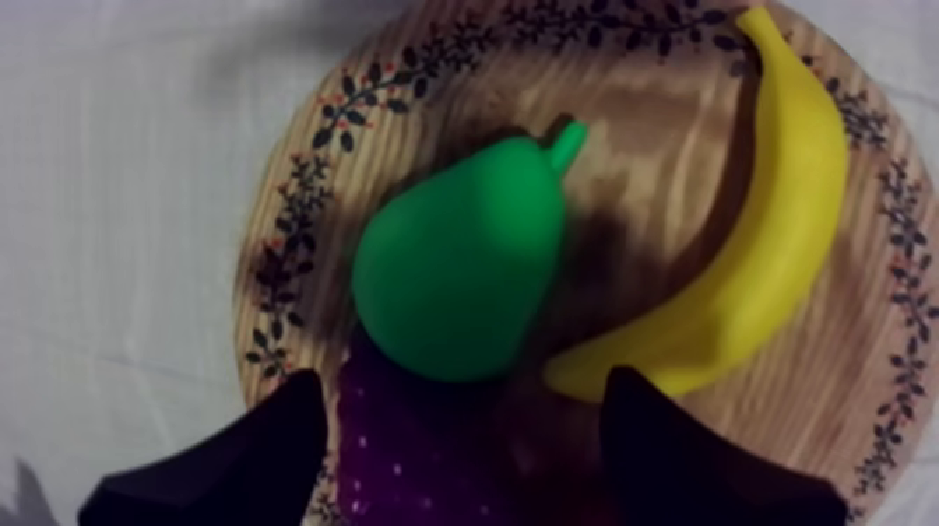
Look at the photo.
Is the breadth of the green pear at pixel (454,273) smaller than 4 inches? Yes or no?

Yes

Give me the range from the camera to the green pear at pixel (454,273). Answer in inches.

6.2

How far does the camera sit from the curved yellow banana at pixel (762,266) in inches?

6.0

Distance between the green pear at pixel (454,273) and the curved yellow banana at pixel (762,266) please
Answer in inches.

3.7

